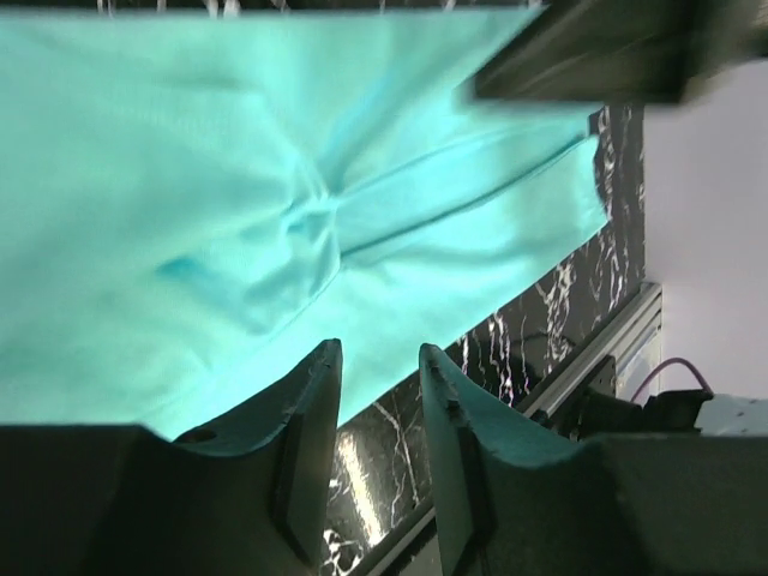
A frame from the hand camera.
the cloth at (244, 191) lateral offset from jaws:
6.5 cm left
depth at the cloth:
21.8 cm
